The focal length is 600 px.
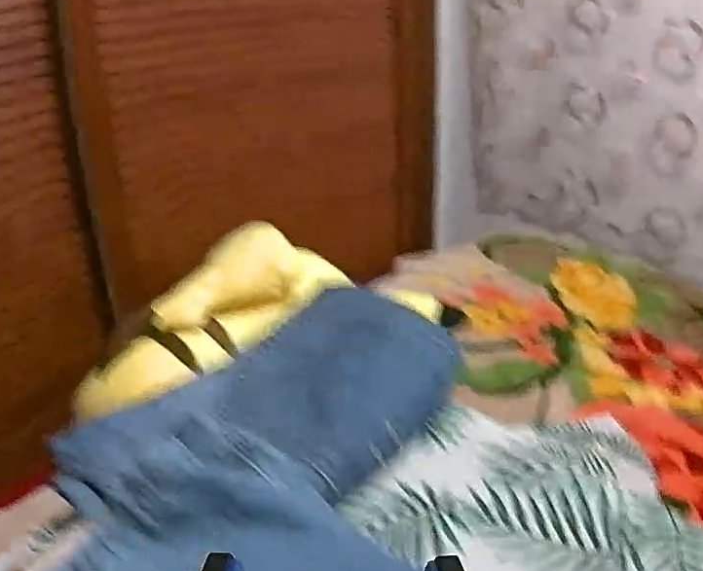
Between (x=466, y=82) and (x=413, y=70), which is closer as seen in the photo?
(x=413, y=70)

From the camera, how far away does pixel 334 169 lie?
97.9 cm

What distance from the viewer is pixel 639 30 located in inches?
61.04

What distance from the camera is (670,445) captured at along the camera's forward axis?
71.2 cm

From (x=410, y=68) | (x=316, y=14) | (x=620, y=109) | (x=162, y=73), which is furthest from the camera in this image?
(x=620, y=109)

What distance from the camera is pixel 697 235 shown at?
1612mm

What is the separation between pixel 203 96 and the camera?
2.486 ft

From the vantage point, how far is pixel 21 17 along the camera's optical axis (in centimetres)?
55.5

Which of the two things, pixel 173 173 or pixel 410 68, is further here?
pixel 410 68

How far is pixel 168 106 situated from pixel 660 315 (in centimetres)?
94.5

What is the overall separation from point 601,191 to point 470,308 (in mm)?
1028

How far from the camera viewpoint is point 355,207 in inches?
40.91

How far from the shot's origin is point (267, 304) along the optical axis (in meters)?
0.672

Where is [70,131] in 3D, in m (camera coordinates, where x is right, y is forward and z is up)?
(-0.324, 0.641, 0.197)

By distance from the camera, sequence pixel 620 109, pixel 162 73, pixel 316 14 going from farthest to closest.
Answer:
pixel 620 109 > pixel 316 14 > pixel 162 73

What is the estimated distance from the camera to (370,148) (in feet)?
3.392

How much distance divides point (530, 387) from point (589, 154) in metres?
1.230

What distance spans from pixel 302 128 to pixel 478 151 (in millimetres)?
1286

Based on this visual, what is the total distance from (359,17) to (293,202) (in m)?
0.344

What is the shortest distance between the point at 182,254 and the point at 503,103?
147.5 centimetres

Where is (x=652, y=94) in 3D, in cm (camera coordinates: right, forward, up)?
(88.8, 159.1, 62.1)

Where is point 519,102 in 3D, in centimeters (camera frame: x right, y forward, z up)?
(54.9, 189.5, 63.2)

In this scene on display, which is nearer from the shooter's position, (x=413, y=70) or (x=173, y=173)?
(x=173, y=173)
